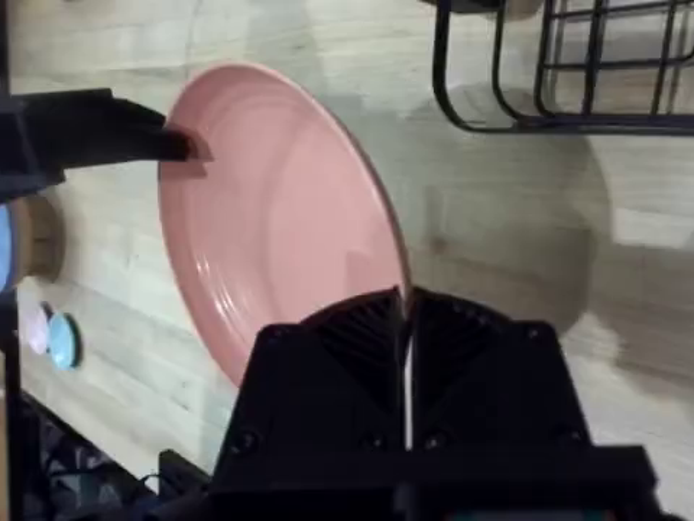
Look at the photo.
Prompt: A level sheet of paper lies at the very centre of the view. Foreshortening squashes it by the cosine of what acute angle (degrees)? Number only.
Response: 42

